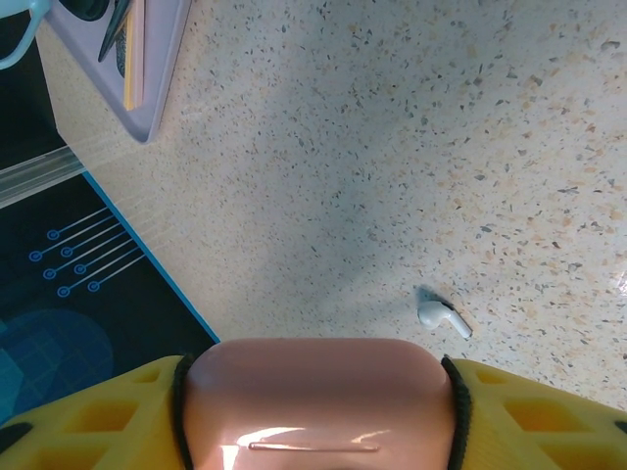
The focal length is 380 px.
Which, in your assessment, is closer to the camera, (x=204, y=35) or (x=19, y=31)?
(x=204, y=35)

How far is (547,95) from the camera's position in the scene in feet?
0.442

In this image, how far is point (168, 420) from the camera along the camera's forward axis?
0.069 metres

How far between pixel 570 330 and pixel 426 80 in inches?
5.21

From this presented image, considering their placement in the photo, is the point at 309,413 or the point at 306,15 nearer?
the point at 309,413

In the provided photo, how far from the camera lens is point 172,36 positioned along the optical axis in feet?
0.840

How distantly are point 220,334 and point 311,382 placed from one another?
55.1 centimetres

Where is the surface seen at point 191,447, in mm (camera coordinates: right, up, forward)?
(-24, -41, 75)

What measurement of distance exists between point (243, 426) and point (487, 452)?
44 mm

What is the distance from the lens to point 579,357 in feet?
0.596

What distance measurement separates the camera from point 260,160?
275 mm

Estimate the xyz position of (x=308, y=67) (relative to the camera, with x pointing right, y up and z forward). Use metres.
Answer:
(-0.004, 0.090, 0.201)

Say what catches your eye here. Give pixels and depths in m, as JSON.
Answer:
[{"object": "white earbud", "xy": [443, 319], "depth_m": 0.232}]

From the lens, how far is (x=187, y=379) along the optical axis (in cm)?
7.7

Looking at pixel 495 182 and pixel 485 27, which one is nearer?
pixel 485 27

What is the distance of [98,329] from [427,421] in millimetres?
671

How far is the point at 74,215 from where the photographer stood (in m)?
0.665

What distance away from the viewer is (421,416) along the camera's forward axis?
7.3 centimetres
